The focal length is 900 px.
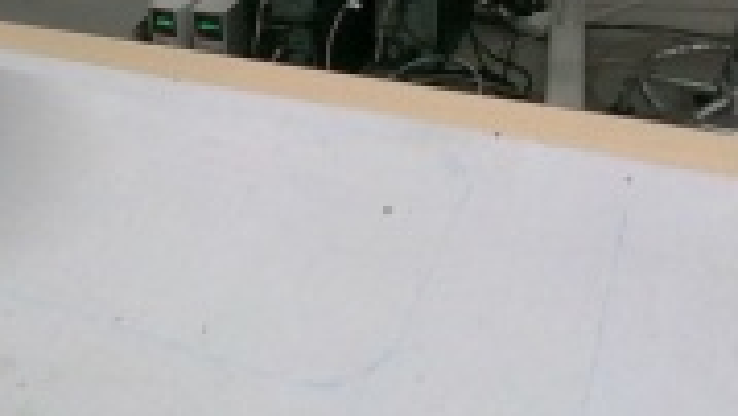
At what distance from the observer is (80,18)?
7.420 ft

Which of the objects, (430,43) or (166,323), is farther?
(430,43)

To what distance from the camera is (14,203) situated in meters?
0.441

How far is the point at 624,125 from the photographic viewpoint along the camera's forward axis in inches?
20.69

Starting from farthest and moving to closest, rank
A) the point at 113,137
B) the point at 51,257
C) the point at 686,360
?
the point at 113,137 → the point at 51,257 → the point at 686,360

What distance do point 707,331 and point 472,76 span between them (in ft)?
5.145

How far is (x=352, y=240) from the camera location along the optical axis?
420 millimetres

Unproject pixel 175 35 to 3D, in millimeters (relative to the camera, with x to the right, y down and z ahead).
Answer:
(-429, -382, 1922)

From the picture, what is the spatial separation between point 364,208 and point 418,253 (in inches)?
1.62

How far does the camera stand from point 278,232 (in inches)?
16.68

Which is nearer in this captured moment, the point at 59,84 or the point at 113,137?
the point at 113,137

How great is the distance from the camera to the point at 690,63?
6.203 feet

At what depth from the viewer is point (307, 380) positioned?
0.349 m

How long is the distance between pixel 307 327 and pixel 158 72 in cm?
28.3

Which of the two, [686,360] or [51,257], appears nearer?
[686,360]

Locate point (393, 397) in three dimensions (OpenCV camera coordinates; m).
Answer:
(0.007, 0.070, 0.344)

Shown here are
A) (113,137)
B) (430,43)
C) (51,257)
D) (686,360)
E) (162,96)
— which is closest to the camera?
(686,360)

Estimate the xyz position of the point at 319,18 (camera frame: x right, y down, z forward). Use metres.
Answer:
(-0.099, -0.370, 1.729)

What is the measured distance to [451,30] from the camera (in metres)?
1.965

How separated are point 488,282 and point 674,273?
77 mm

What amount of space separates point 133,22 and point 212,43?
43.0 cm

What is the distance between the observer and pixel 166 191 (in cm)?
45.0

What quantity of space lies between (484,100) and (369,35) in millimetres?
1364
